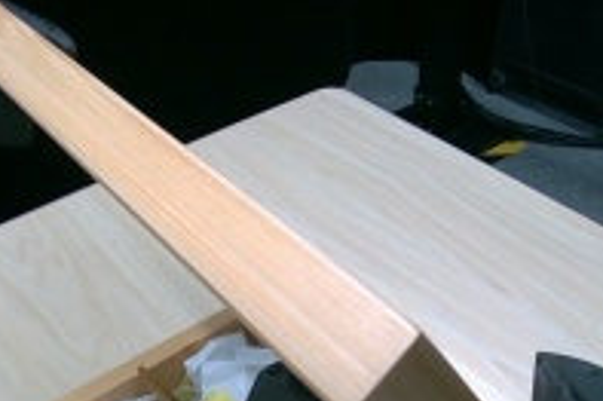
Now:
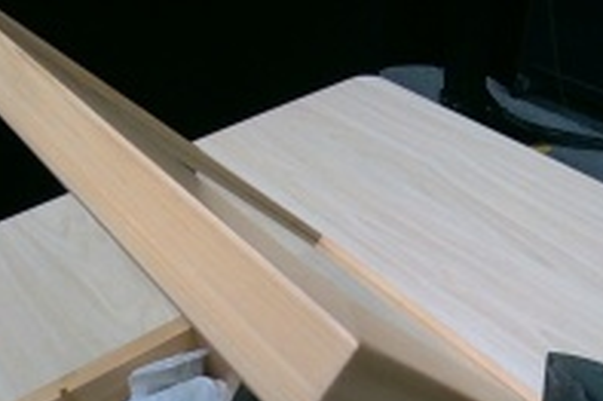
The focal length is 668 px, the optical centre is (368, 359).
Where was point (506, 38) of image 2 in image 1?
[481, 33]
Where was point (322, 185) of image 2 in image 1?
[283, 206]
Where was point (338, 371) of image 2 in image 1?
moved
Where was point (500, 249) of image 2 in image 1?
[458, 275]
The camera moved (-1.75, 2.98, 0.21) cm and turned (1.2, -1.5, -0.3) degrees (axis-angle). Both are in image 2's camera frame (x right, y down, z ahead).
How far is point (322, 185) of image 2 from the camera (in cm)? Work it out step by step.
Match in image 1: (283, 206)
Lens distortion: small
With the camera's turn undone = (283, 206) rotated by (-1.2, 1.5, 0.3) degrees = (302, 221)
Shift in y = 221 - 185 = 36 px
Pixels from centre = 221 - 359 = -138 px
Depth = (focal length × move down - pixels from centre × move ahead) / shift = (668 × 2.98 - (-138) × 0.21) / 36 = (1990.64 - (-28.98)) / 36 = 2019.62 / 36 = 56.1 cm
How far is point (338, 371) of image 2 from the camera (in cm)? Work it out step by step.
Match in image 1: it moved, so can't triangulate
Depth by eye ≈ 6.6 cm
